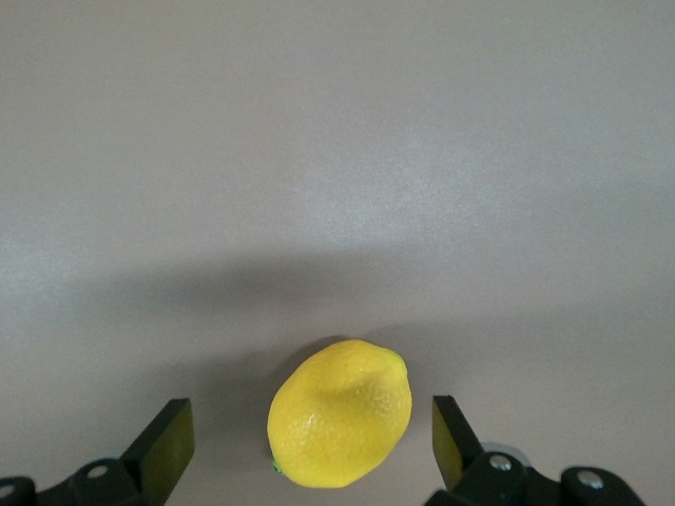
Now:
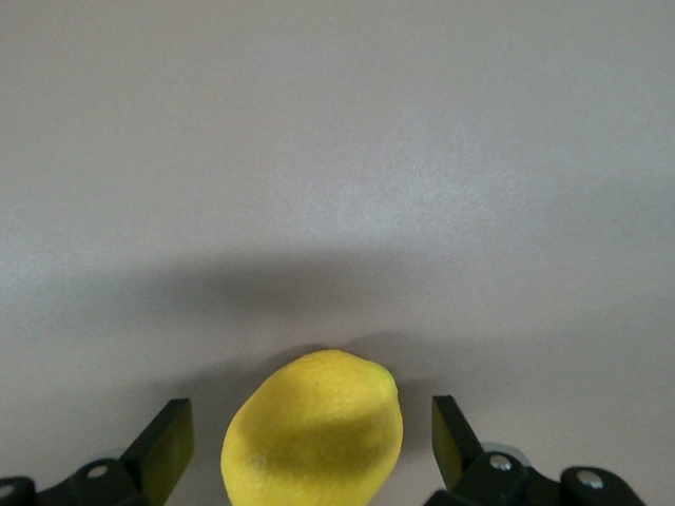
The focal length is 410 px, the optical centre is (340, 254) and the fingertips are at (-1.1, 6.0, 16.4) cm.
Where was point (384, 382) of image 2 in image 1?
[396, 365]
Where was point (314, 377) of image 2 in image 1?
[343, 362]
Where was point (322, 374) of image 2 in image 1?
[349, 359]
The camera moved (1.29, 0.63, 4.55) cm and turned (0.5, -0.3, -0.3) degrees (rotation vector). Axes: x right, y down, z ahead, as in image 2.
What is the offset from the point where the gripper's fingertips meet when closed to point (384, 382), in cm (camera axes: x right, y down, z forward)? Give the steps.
Match in image 1: (396, 365)
Lens distortion: small
Without the rotation = (396, 365) rotated by (-0.5, 0.3, 0.3) degrees = (398, 369)
Parallax in x = 398 - 384 = 14 px
Pixels from centre = 398 - 340 = 58 px
Depth = (focal length * move right - pixels from centre * move ahead) / parallax = (410 * 1.29 - 58 * 4.55) / 14 = (528.9 - 263.9) / 14 = 265 / 14 = 18.9 cm
Right of the camera = (x - centre x) * depth / focal length = (384 - 340) * 18.9 / 410 = 2.0 cm
Down from the camera = (y - centre y) * depth / focal length = (382 - 254) * 18.9 / 410 = 5.9 cm
From the fingertips = (right, down, depth) - fingertips = (2.0, 5.9, 18.9) - (-1.1, 6.0, 16.4) = (3.1, -0.1, 2.5) cm
Between the fingers? no
